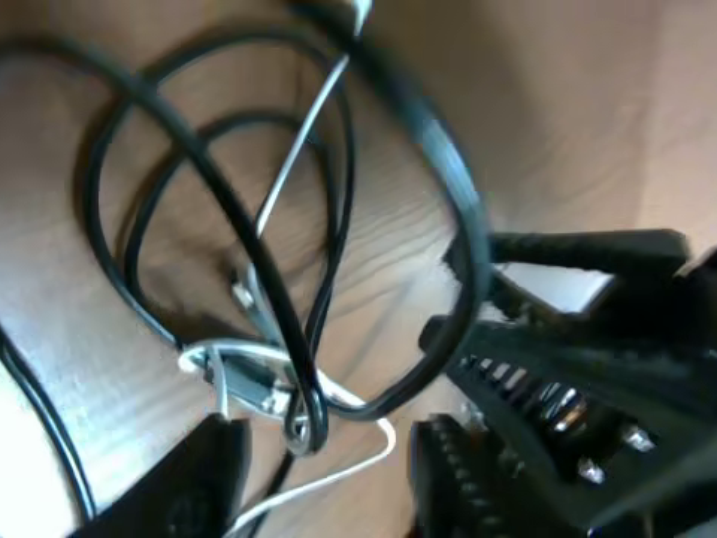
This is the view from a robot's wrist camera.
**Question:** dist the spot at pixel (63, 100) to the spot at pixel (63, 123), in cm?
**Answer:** 0.6

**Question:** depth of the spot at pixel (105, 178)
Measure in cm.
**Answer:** 14.9

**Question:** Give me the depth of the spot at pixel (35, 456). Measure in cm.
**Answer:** 14.7

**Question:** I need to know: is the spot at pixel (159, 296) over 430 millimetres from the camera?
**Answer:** Nope.

